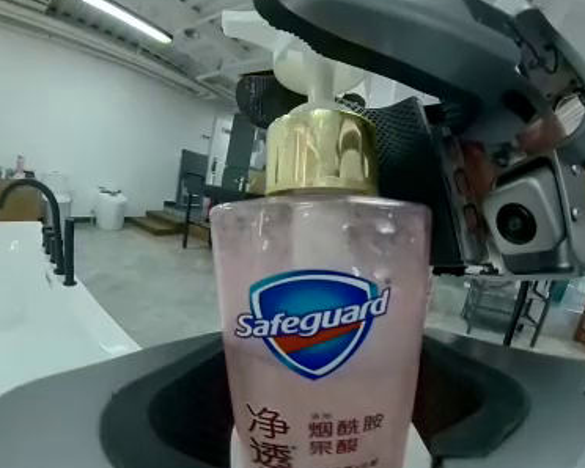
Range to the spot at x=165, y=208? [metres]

4.18

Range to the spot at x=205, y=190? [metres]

2.81

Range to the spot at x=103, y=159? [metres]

2.98

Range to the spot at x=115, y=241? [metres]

2.62

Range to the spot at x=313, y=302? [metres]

0.06

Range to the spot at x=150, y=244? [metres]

2.82

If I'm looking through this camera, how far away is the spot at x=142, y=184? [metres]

3.66

